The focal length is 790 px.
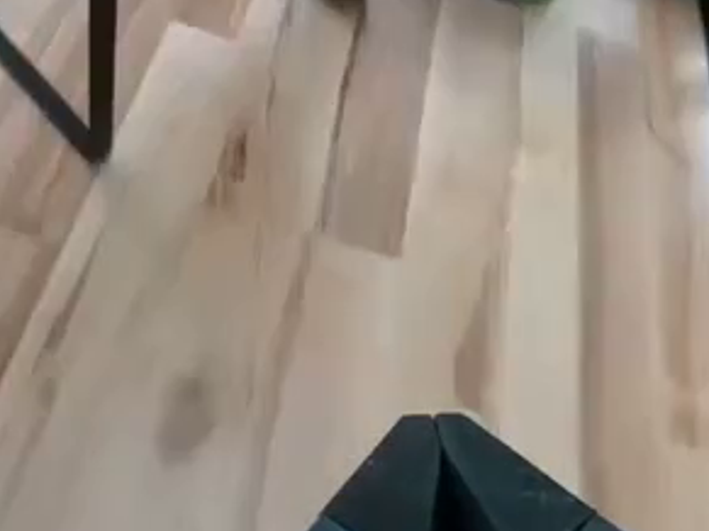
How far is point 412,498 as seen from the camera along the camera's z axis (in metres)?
0.076

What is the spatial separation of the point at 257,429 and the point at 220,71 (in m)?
0.184

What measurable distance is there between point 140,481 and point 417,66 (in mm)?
267

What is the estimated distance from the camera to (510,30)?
475 mm

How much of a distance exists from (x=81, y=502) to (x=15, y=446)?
0.096ft

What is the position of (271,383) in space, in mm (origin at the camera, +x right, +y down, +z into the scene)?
(-31, 45, 300)

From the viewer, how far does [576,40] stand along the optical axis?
1.599 feet

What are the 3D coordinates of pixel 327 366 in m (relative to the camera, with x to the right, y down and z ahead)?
(-0.011, 0.040, 0.311)

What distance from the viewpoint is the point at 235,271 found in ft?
1.062

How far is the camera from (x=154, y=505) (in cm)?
26.2

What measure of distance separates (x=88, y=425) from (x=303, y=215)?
13.0 cm

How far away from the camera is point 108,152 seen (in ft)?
1.114

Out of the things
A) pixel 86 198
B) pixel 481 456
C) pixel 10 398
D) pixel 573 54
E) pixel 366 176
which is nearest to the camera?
pixel 481 456

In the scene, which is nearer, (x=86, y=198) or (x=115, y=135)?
(x=86, y=198)

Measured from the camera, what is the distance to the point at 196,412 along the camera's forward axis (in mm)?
284

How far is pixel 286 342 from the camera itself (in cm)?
31.2

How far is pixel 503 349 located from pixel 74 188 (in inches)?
7.51

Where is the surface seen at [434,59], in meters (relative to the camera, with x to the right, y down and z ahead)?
(0.044, -0.112, 0.438)

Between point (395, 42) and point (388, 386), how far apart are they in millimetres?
209

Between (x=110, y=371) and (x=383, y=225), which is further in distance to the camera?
(x=383, y=225)

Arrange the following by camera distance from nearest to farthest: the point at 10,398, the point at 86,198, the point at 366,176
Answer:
the point at 10,398 → the point at 86,198 → the point at 366,176

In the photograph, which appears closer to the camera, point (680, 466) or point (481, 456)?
point (481, 456)

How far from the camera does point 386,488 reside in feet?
0.258
